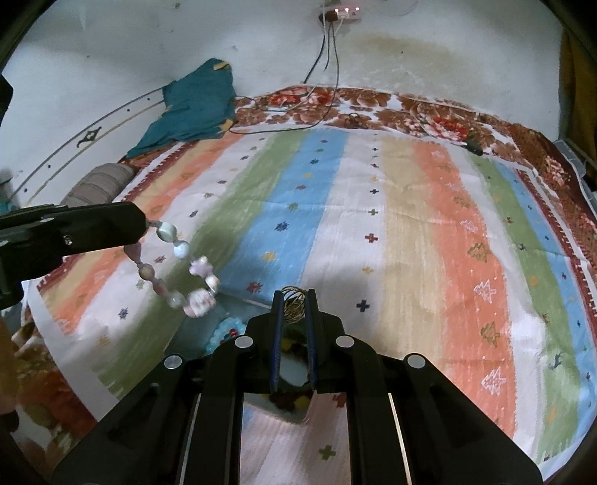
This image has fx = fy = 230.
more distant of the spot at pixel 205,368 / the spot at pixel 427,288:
The spot at pixel 427,288
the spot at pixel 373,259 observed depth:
31 cm
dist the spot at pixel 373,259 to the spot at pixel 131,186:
72 cm
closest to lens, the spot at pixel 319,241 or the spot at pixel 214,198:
The spot at pixel 319,241
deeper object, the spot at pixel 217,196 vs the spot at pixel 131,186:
The spot at pixel 131,186
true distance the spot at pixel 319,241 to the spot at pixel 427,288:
17 cm
